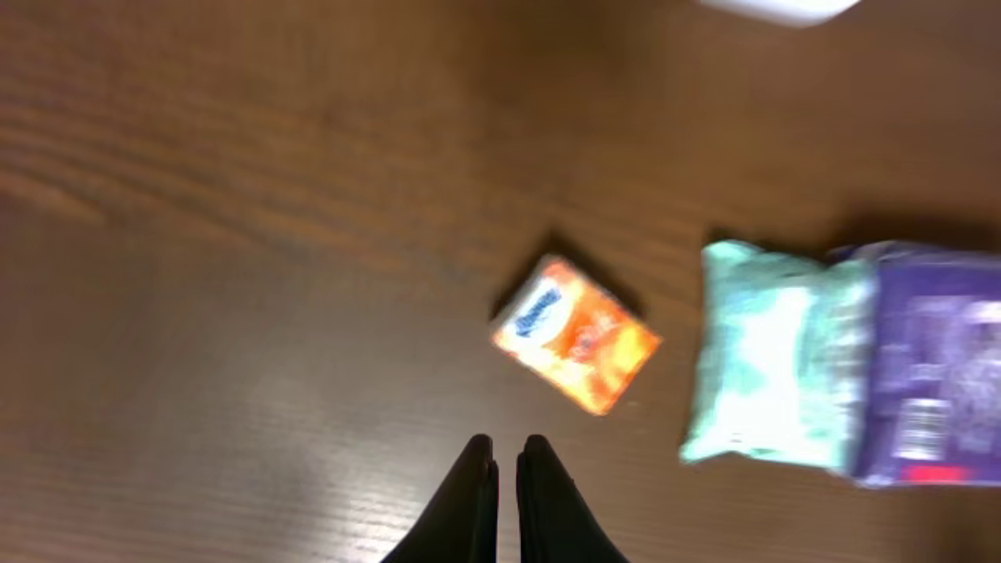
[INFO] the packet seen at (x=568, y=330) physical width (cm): 7.3
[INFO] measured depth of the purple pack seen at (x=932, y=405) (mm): 259
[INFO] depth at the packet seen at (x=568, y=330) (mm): 257
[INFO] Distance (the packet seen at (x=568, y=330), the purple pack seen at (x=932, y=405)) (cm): 19.3
